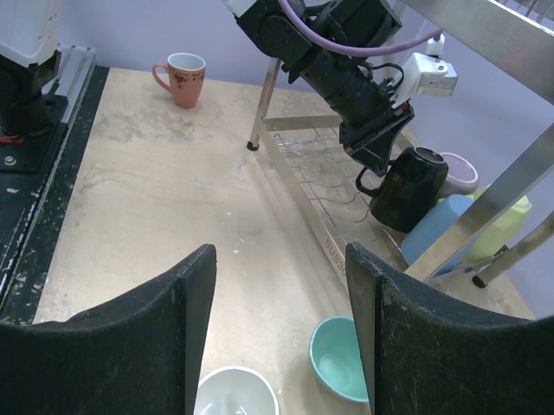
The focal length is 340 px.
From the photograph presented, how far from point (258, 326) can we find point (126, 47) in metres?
0.664

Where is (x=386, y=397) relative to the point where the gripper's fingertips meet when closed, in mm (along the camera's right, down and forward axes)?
(29, 34, -59)

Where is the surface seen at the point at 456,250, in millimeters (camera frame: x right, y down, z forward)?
(151, 33, 293)

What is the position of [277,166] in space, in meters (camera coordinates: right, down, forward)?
(-0.009, -0.077, 0.574)

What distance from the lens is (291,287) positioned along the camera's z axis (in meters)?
0.471

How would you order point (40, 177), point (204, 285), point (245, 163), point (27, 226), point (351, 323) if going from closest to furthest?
point (204, 285)
point (351, 323)
point (27, 226)
point (40, 177)
point (245, 163)

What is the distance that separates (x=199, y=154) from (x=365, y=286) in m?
0.543

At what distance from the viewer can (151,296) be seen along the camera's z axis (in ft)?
0.285

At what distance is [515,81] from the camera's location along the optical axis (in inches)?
23.47

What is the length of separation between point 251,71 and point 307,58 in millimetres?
484

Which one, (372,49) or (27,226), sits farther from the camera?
(27,226)

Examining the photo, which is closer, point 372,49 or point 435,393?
point 435,393

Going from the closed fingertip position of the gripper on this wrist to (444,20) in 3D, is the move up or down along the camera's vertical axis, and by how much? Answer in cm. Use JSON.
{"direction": "up", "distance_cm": 16.7}

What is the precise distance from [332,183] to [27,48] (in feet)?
1.614

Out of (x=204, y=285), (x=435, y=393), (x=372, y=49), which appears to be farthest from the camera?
(x=372, y=49)

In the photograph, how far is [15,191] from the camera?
18.22 inches

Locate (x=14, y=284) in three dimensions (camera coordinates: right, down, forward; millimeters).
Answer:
(-316, 86, 395)

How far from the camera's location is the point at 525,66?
0.729ft

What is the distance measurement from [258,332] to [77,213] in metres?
0.300

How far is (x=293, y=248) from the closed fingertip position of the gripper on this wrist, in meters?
0.370

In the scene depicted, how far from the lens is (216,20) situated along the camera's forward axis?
2.352 feet

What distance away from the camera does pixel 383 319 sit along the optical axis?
92 mm

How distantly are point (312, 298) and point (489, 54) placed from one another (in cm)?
34.2

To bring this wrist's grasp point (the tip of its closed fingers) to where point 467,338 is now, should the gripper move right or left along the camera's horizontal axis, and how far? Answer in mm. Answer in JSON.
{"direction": "right", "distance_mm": 29}

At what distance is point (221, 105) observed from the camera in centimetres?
72.8

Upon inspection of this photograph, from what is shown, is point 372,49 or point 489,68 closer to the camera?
point 372,49

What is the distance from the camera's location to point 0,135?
0.507 metres
